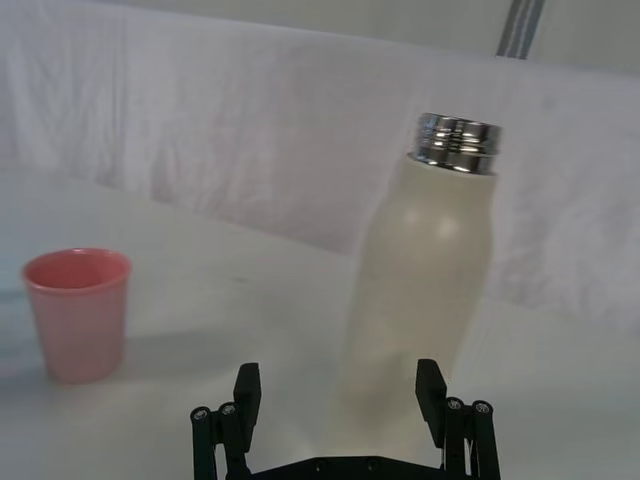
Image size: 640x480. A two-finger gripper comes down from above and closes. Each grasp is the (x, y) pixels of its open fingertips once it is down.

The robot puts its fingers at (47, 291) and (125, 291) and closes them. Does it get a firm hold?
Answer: No

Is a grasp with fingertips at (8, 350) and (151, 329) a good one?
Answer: No

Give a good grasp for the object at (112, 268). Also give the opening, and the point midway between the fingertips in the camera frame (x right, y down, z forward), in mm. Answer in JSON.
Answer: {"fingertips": [[6, 309], [145, 294]], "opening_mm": 89, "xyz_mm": [-180, 41, 290]}

